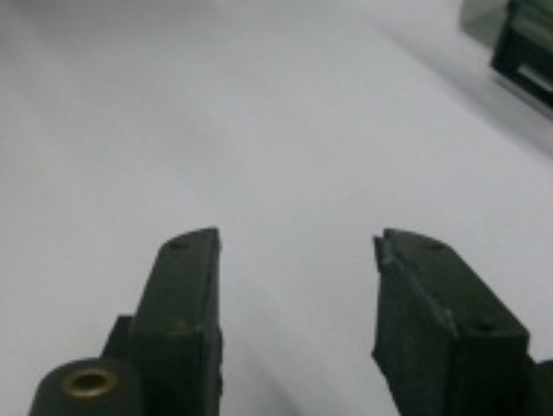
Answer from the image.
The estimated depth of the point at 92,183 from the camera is 6.9 in.
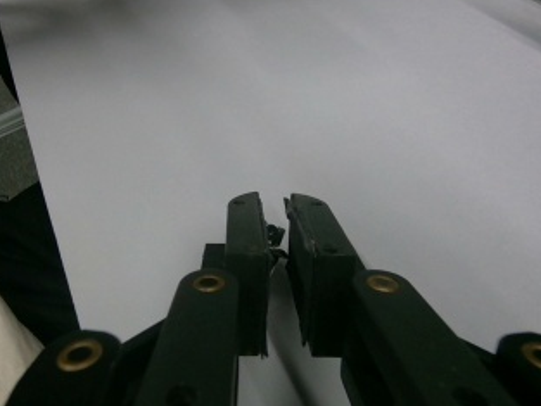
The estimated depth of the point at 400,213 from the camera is 4.9 in.
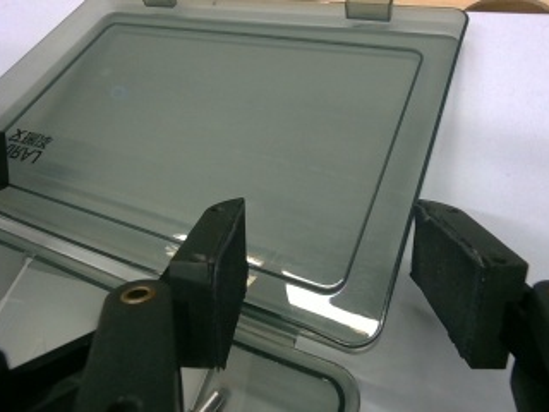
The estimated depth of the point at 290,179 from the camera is 5.4 in.
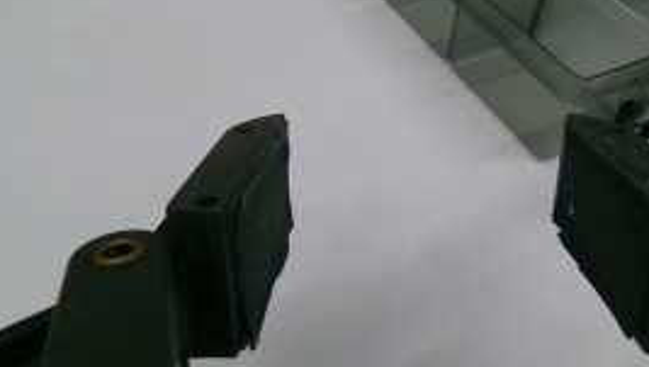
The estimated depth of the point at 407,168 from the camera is 7.4 in.
